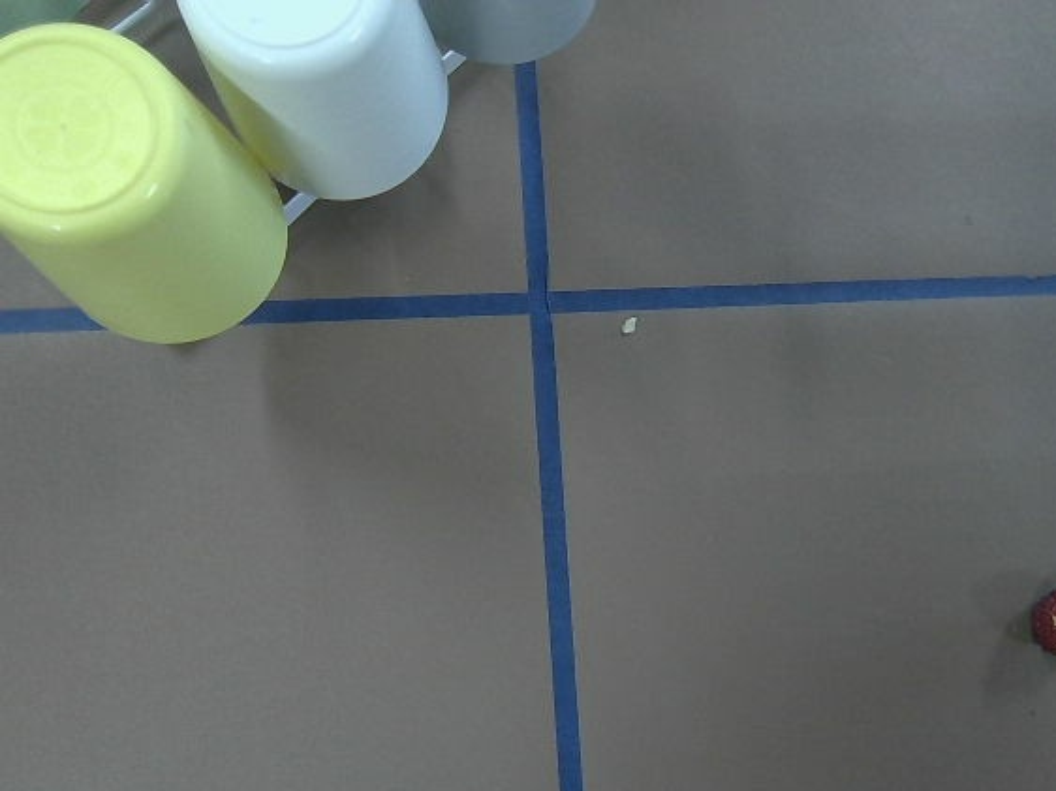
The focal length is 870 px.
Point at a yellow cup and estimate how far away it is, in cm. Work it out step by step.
Pixel: (136, 201)
Edges: (35, 266), (199, 103)
Size in the image = sqrt((199 - 35)**2 + (266 - 103)**2) = 231 px
Actual size ~ 6.2 cm
Distance from the camera = focal length * actual size / size in the image = 870 * 6.2 / 231 = 23.4 cm
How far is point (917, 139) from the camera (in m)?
0.41
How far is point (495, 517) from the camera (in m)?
0.38
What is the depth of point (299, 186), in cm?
30.2
